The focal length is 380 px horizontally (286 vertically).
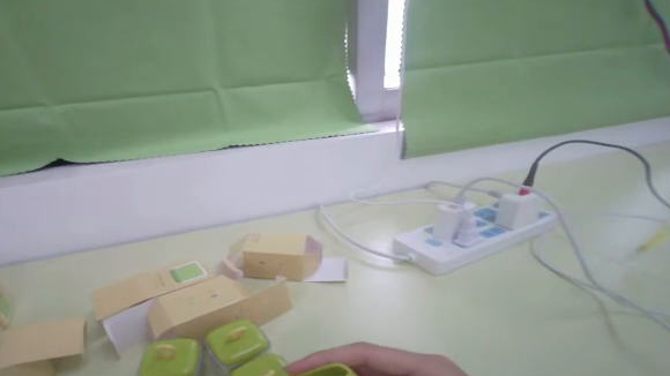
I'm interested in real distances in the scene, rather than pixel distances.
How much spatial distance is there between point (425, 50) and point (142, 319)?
1.865 feet

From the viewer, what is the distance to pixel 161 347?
260 millimetres

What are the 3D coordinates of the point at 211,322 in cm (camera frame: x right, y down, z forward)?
(-10.8, 15.6, 31.2)

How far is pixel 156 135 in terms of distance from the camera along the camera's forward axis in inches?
21.22

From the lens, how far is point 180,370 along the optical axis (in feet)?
0.860

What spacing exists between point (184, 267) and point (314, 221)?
235 mm

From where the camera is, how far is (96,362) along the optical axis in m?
0.303

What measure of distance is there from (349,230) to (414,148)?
22.9cm

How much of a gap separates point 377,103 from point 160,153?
38.2cm

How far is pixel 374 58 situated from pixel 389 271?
1.447 ft

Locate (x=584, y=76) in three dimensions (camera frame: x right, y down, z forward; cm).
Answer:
(40.5, -24.6, 72.8)

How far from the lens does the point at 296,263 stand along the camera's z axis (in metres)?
0.415

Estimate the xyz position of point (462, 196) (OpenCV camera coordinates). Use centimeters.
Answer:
(13.6, 1.3, 45.6)

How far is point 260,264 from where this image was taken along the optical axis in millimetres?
420

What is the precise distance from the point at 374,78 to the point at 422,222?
0.324 metres

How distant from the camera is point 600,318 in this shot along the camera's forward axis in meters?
0.391

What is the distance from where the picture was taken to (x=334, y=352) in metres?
0.225

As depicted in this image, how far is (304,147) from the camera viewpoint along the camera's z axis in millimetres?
588
